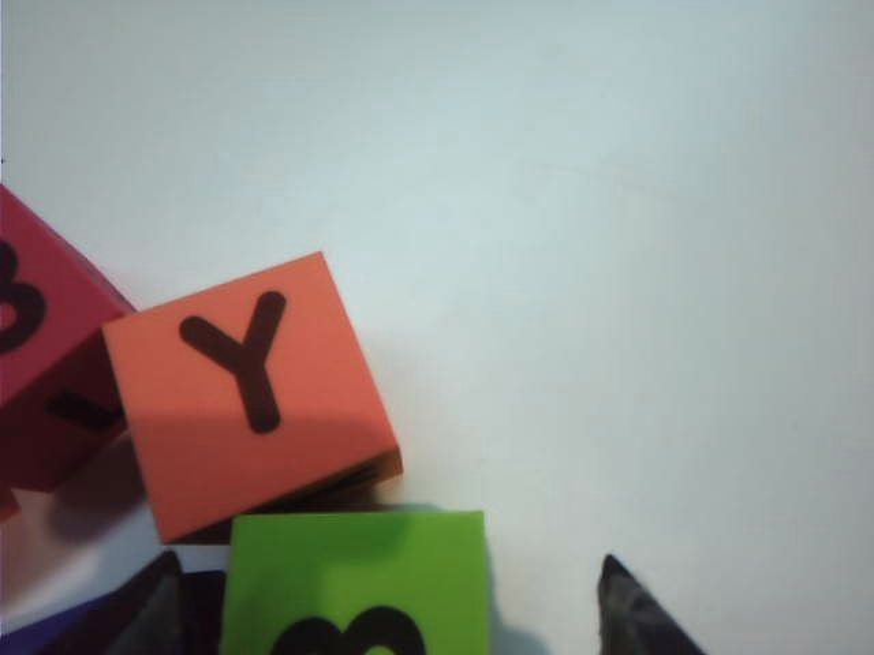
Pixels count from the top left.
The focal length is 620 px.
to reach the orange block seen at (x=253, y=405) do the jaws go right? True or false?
False
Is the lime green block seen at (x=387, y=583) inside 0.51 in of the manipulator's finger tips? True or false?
False
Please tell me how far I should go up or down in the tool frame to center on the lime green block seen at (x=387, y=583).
0.9 in down
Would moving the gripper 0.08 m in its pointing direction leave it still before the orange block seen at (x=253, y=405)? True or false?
False
